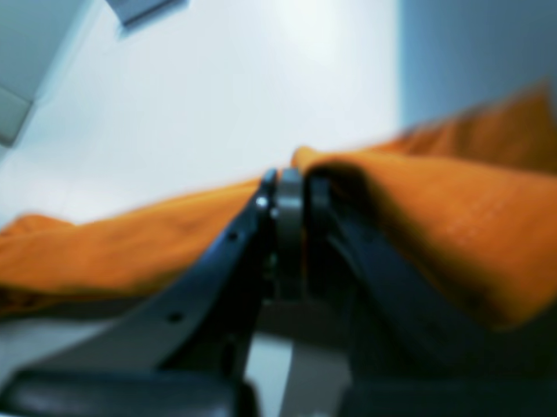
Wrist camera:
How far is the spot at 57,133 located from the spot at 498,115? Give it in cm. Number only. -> 62.5
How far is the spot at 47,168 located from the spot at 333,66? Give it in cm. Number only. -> 47.1
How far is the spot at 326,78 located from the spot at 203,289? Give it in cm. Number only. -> 25.5
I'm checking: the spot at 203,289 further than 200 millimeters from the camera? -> no
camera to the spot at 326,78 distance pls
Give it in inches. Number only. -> 10.9
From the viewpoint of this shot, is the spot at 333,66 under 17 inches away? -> yes
